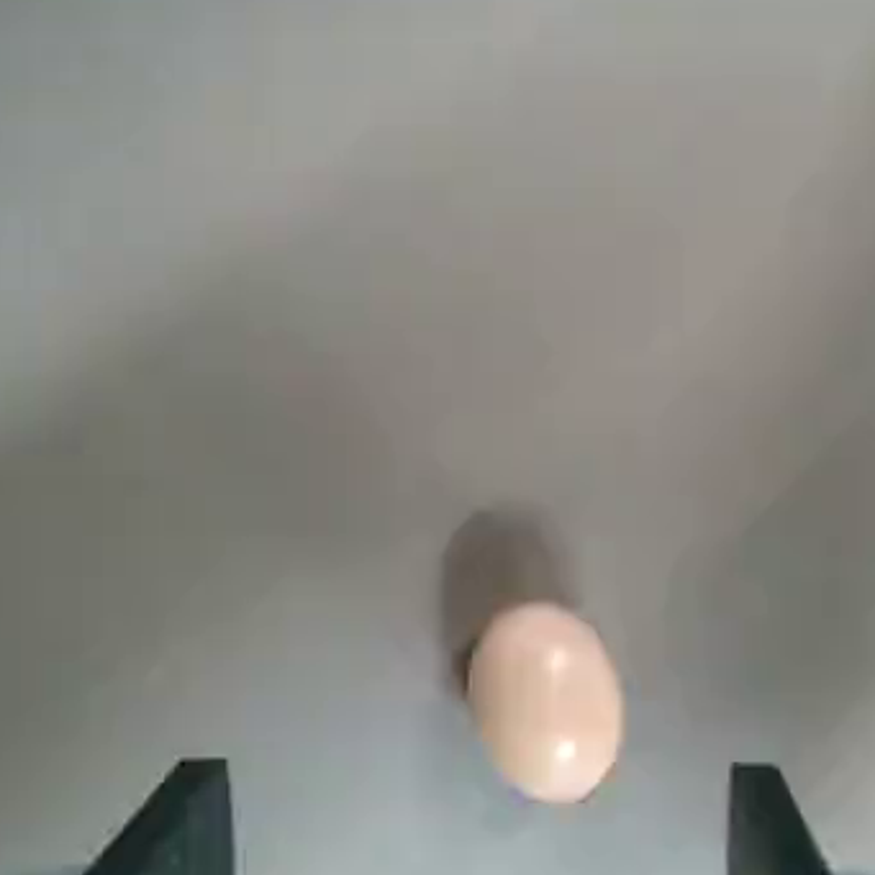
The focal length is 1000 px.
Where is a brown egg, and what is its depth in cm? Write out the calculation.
Location: (542, 686)
Edges: (511, 609), (584, 793)
Apparent size = √((584 - 511)² + (793 - 609)²) = 198 px
True size ≈ 5.2 cm
Distance = focal length × true size / apparent size = 1000 × 5.2 / 198 = 26.3 cm
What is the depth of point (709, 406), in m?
0.323
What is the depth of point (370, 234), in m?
0.272
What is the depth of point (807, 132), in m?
0.319
